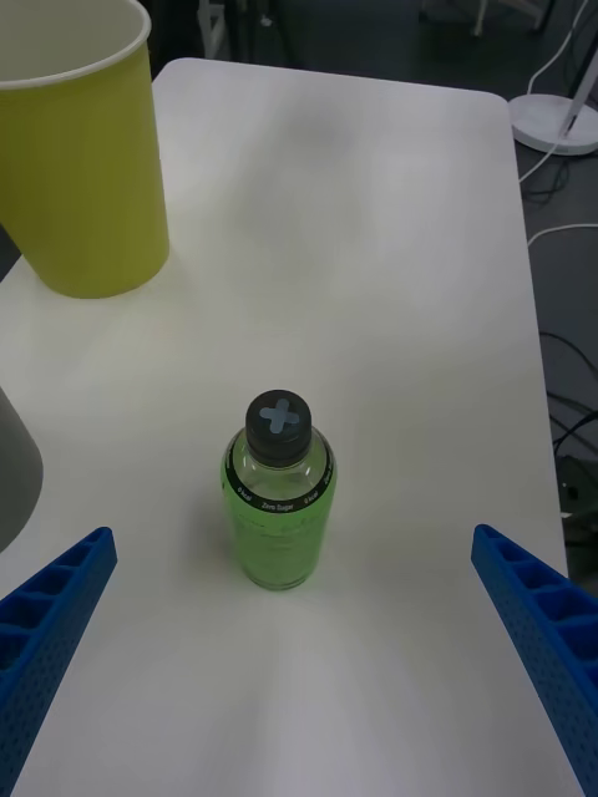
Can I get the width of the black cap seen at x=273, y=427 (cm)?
2.9 cm
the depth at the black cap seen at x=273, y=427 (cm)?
21.7 cm
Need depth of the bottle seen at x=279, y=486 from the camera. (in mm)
238 mm
